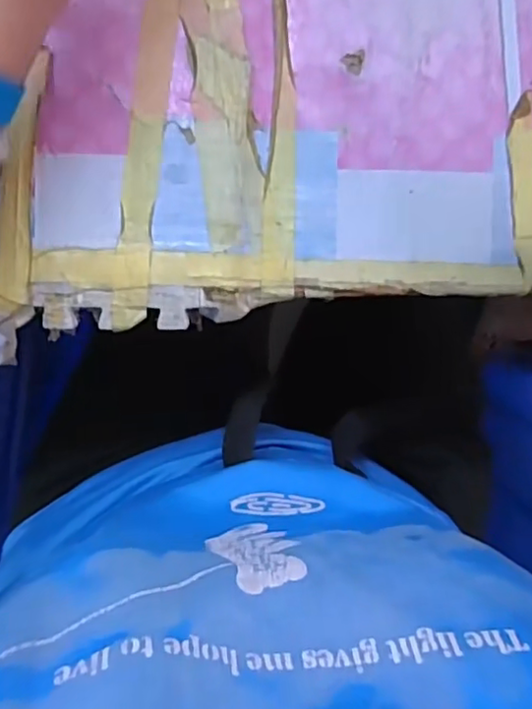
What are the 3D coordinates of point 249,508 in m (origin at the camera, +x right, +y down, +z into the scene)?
(-0.010, 0.083, 0.346)

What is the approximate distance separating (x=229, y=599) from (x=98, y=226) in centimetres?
18.5

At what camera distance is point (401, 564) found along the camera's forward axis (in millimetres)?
288

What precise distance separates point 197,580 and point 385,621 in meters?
0.080

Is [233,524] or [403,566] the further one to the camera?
[233,524]

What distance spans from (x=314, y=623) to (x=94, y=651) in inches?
3.42

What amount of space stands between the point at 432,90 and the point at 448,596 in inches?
9.70

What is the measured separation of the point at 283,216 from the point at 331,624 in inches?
7.63

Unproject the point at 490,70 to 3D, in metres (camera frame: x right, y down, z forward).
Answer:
(0.119, -0.153, 0.326)

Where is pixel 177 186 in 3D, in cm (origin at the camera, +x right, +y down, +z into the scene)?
(-4.5, -8.6, 31.0)

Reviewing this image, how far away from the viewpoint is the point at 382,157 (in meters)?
0.326

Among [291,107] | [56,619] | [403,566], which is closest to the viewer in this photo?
[56,619]

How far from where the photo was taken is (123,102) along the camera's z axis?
0.304 meters

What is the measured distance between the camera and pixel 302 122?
0.324m

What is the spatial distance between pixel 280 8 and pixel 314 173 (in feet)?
0.290

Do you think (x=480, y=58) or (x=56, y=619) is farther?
(x=480, y=58)

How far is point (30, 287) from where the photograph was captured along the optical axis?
309 mm

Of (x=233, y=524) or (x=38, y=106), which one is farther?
(x=233, y=524)

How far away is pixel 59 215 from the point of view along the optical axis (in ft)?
1.009

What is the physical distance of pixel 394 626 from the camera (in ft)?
0.853

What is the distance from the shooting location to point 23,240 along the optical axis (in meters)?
0.307

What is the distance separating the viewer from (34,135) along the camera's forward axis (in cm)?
30.3

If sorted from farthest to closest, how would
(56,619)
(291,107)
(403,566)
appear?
(291,107), (403,566), (56,619)
